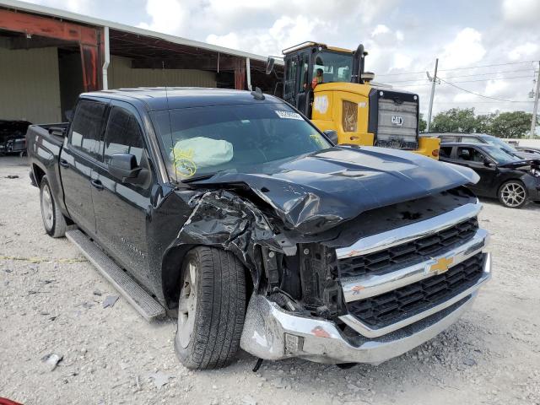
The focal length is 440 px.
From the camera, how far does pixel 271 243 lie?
7.95 feet

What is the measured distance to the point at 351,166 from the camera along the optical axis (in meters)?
2.96

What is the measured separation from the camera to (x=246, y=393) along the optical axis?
2699 millimetres

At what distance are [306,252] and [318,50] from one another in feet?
27.4

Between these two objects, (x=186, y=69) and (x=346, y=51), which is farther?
(x=186, y=69)

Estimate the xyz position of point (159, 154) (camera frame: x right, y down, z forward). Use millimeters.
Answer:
(-820, -352, 3215)

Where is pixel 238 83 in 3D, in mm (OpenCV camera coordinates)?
(-1465, -5528, 20141)

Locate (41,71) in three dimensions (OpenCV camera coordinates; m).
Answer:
(-11.47, -6.59, 21.86)

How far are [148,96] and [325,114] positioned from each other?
6523 mm

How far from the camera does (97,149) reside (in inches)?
164

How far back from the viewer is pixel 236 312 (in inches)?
105

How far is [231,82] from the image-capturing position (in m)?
29.0

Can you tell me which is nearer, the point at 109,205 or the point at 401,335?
the point at 401,335

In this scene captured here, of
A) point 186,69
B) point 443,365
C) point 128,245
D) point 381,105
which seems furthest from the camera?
point 186,69

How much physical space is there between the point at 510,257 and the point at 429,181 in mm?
3595

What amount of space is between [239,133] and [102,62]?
1289cm

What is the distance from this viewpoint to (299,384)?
2803 mm

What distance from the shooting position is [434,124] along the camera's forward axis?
7638 centimetres

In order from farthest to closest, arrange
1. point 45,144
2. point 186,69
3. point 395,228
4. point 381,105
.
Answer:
1. point 186,69
2. point 381,105
3. point 45,144
4. point 395,228

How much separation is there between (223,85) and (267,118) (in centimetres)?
2645

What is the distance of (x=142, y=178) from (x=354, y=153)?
5.46 feet

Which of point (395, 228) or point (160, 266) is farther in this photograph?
point (160, 266)

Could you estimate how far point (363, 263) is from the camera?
2.37 m
